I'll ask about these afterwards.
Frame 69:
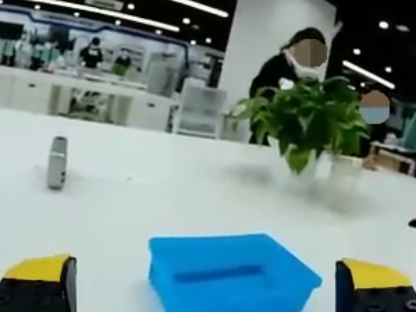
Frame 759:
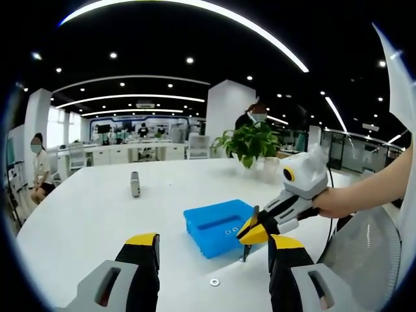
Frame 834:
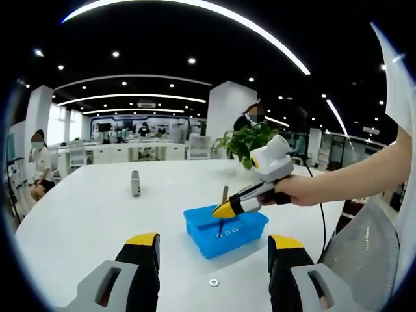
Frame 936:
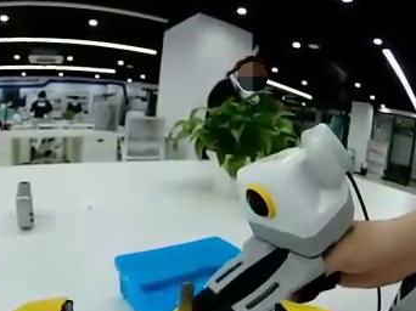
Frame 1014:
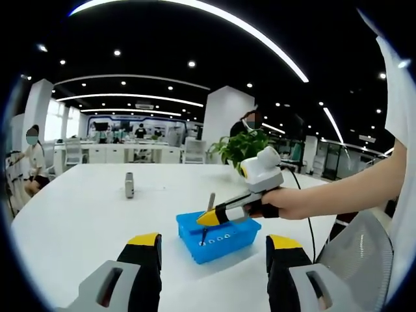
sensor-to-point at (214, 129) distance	3.39 m.
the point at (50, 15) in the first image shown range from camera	4.42 m.
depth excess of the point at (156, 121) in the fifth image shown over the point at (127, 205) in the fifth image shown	4.38 m.
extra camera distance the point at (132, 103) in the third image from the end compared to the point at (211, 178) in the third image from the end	3.54 m.
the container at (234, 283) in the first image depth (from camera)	0.34 m.
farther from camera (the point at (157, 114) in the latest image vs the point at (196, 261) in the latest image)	The point at (157, 114) in the latest image.
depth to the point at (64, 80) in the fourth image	4.53 m.
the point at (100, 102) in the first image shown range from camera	4.45 m.
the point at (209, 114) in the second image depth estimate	3.66 m.
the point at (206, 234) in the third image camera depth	0.29 m.
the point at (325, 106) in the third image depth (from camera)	2.94 m.
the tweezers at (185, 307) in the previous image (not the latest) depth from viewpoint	0.15 m.
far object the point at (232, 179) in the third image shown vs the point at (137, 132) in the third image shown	The point at (137, 132) in the third image shown.
